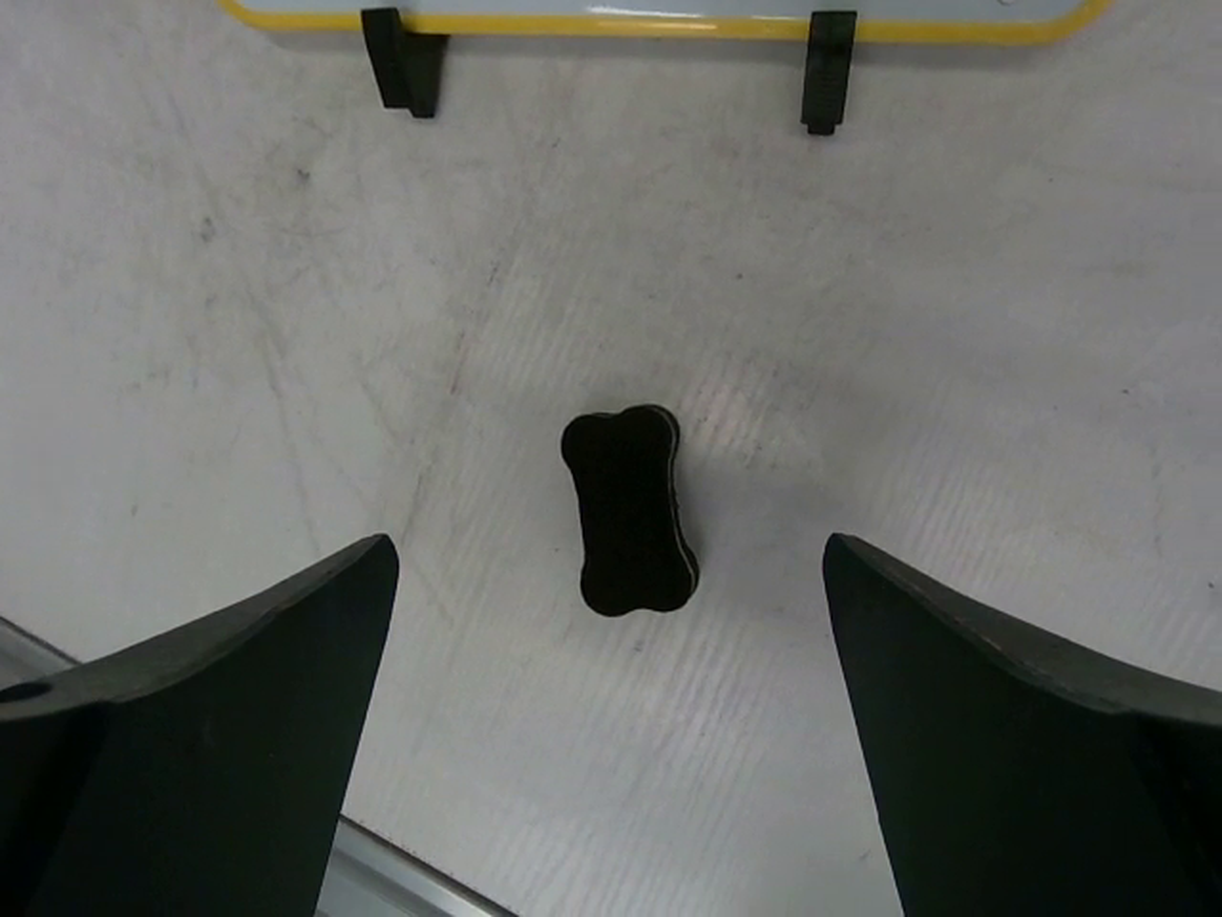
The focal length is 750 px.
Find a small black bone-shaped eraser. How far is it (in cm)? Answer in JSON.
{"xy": [617, 453], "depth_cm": 25.5}
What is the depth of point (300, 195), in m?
0.300
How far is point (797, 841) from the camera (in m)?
0.269
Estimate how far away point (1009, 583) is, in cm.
24.6
